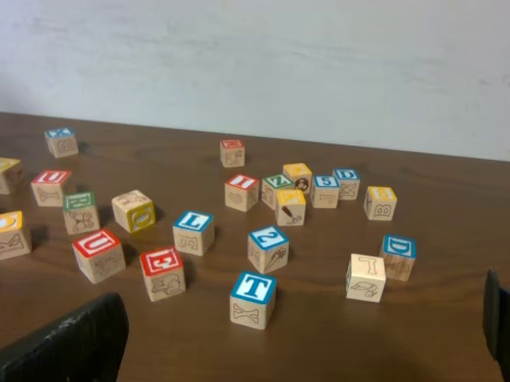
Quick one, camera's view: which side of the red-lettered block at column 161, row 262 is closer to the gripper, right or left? Right.
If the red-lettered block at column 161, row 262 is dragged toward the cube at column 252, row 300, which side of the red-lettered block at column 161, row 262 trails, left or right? Left.
